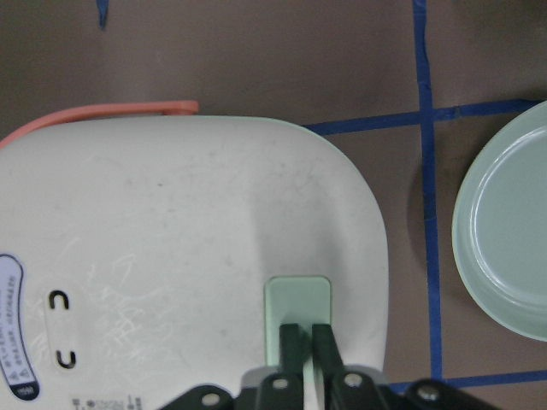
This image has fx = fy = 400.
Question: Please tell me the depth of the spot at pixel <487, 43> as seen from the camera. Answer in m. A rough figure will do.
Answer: 0.30

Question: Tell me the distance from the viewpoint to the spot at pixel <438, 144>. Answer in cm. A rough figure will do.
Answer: 32

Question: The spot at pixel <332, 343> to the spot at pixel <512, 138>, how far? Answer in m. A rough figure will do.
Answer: 0.25

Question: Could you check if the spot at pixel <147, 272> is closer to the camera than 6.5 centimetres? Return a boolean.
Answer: false

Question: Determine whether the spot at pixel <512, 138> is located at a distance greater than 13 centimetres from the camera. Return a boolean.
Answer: true

